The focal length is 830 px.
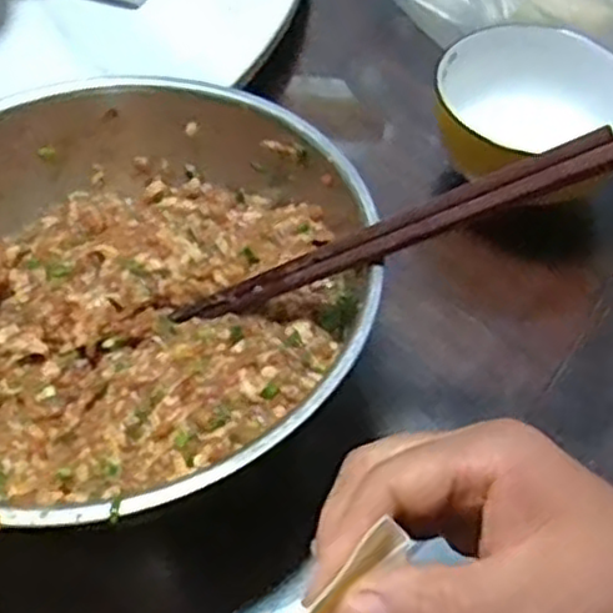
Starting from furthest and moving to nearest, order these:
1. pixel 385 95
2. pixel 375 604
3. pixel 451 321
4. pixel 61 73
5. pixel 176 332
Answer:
pixel 385 95, pixel 61 73, pixel 451 321, pixel 176 332, pixel 375 604

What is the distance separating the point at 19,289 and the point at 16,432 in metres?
0.076

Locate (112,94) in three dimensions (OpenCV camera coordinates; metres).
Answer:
(-0.094, -0.105, 0.412)

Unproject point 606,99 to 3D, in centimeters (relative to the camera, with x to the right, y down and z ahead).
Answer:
(16.9, -11.7, 44.2)

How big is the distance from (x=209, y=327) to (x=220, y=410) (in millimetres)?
46

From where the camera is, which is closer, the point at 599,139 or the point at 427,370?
the point at 599,139

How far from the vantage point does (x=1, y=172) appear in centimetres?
41.9

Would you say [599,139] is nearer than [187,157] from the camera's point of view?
Yes

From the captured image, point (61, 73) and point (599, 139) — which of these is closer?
point (599, 139)

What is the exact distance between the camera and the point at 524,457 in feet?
0.838

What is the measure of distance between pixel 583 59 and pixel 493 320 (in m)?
0.162

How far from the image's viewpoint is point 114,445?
14.08 inches

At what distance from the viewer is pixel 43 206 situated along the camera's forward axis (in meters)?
0.436

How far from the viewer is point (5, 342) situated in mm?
386

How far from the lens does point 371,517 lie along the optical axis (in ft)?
0.835

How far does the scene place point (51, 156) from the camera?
428mm

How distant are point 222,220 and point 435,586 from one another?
0.763 ft

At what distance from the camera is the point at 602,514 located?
0.254 meters

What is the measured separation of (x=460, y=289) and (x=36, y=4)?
0.332 m

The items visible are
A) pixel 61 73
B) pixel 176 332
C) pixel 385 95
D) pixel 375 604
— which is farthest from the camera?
pixel 385 95

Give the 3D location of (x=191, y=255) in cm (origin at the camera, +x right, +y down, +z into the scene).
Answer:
(-5.3, -2.5, 39.9)

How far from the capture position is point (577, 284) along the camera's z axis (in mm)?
447

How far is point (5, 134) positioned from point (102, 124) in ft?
0.146
